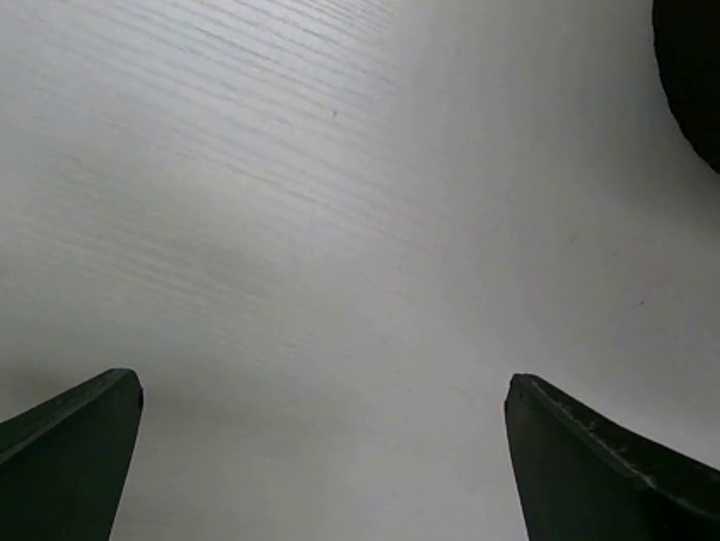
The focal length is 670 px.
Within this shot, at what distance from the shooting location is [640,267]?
0.316 metres

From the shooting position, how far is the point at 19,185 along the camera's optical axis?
22.5cm

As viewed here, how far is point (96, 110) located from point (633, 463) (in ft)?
0.671

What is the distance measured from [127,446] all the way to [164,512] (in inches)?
5.38

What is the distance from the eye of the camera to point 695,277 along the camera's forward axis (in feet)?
1.077

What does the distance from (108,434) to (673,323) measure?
285 mm

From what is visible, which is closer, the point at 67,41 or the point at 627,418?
the point at 67,41

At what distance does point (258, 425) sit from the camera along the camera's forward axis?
0.269 metres

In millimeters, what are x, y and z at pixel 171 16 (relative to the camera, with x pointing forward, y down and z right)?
(232, -87, -65)

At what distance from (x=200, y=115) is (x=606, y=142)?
0.174m

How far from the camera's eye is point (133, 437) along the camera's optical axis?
0.474ft

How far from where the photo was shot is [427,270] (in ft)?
0.922

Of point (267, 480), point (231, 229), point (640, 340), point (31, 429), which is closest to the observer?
point (31, 429)

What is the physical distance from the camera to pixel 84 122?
229mm

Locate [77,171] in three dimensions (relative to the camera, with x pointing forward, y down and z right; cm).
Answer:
(23.1, -3.4, -9.7)

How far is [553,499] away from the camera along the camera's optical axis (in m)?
0.115

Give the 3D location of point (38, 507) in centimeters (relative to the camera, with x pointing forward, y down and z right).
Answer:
(9.9, 3.6, -5.0)

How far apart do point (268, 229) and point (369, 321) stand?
5.7 cm

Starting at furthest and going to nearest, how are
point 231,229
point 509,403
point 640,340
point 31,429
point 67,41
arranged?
1. point 640,340
2. point 231,229
3. point 67,41
4. point 509,403
5. point 31,429

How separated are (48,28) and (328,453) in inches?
7.49

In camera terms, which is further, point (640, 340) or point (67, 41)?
point (640, 340)

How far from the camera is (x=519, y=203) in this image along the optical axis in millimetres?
290

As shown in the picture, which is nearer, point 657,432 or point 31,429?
point 31,429
